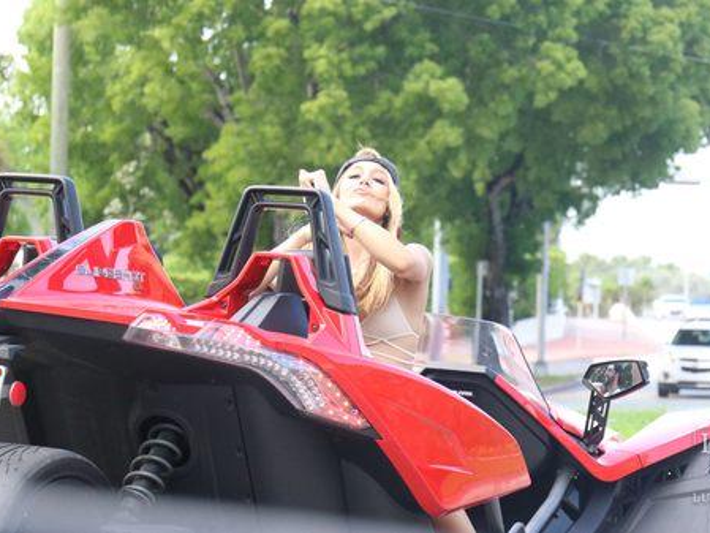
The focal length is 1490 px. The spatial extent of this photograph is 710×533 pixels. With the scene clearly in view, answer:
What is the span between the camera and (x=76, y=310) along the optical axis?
3.39 meters

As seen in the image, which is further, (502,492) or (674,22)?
(674,22)

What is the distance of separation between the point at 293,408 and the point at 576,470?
1.69 m

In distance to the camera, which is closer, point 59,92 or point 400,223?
point 400,223

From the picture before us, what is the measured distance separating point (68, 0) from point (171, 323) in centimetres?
2308

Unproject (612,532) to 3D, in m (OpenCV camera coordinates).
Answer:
(0.86, 0.89, 4.96)

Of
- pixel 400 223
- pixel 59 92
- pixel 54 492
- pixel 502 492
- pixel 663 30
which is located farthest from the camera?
pixel 663 30

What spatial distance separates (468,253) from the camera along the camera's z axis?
121 feet

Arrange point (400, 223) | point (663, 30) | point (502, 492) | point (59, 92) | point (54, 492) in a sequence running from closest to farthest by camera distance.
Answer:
point (54, 492) → point (502, 492) → point (400, 223) → point (59, 92) → point (663, 30)

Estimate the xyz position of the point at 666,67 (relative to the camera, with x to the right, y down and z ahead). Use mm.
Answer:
(6324, -4044, 30162)

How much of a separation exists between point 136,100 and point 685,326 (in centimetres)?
1249

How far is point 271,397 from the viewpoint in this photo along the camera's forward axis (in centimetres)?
345

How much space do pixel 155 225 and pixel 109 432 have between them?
91.7 ft

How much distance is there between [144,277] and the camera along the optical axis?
3827 mm

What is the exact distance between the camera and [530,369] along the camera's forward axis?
16.0ft

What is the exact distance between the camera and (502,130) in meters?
27.5

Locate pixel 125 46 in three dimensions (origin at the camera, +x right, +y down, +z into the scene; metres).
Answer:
(-4.44, -4.26, 28.80)

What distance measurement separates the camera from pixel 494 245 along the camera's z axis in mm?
35495

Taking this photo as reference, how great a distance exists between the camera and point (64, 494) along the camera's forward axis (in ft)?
10.9

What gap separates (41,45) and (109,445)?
2676cm

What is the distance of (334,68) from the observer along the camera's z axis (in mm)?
25313

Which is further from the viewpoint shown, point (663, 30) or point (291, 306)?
point (663, 30)

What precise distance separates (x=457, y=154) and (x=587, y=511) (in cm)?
2228
